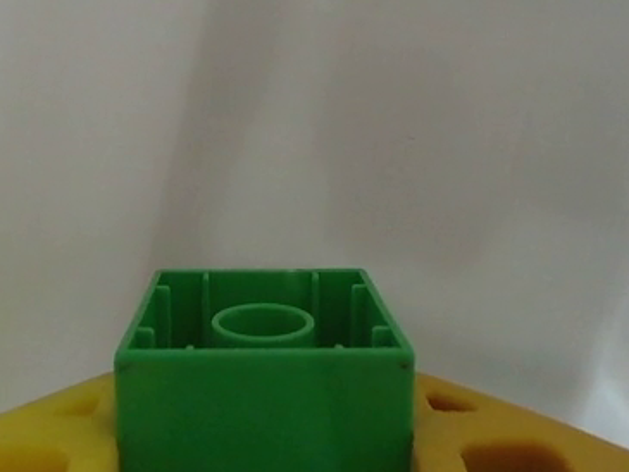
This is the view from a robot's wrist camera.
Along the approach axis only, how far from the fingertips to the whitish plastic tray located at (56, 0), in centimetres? 8.8 centimetres
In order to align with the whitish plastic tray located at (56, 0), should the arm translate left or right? left
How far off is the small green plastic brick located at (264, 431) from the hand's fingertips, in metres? 0.025 metres
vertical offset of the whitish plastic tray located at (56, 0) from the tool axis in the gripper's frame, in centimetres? up: 3.6 centimetres
